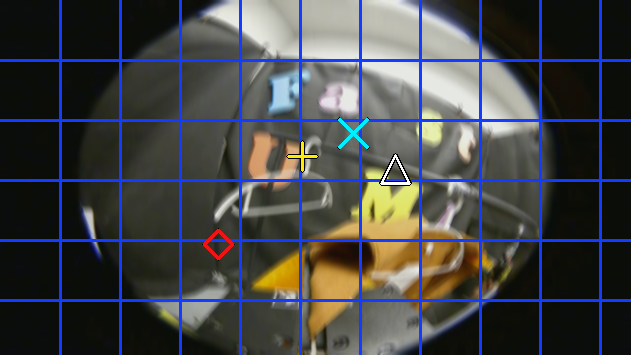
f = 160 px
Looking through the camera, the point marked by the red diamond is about 837mm away.
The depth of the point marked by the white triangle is 236mm.
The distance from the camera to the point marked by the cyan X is 772mm.
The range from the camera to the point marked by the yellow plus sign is 808mm.
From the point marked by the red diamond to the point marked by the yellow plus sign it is 863mm.
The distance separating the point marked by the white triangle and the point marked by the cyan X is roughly 598mm.
